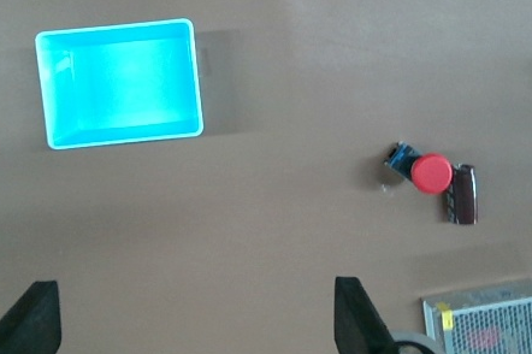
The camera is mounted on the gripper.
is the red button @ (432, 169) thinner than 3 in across yes
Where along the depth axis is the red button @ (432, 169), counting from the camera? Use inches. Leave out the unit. 17.2
